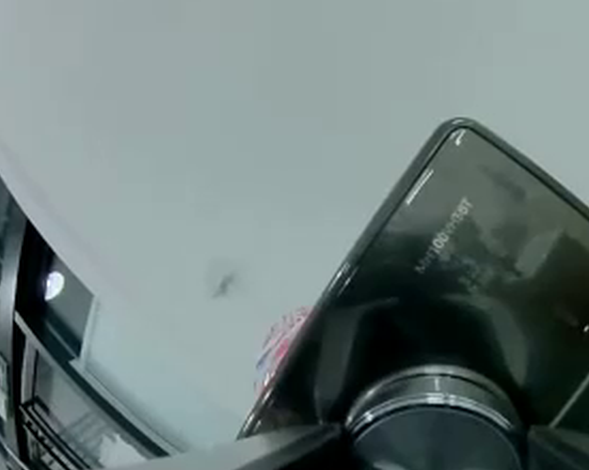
please estimate depth for the round silver dial at (430,462)
Measure in cm.
Depth: 7.5 cm.
dist the round silver dial at (430,462) to pixel (197,428) (cm)?
Roughly 186.2 cm in a straight line.
Less than 6.9 cm from the camera: is that where pixel (485,300) is?
no
what is the distance from camera to pixel (284,20) minus the distance to pixel (363,317)
Measure in cm.
Looks like 78.5 cm.
Quick one: depth of pixel (472,146) (cm)?
Looks like 9.3 cm.
How far from pixel (336,174) is pixel (485,300) (cm)?
Somewhere around 80.7 cm.
Depth estimate for pixel (212,394), please. Measure in cm.
I'd say 108.8 cm.
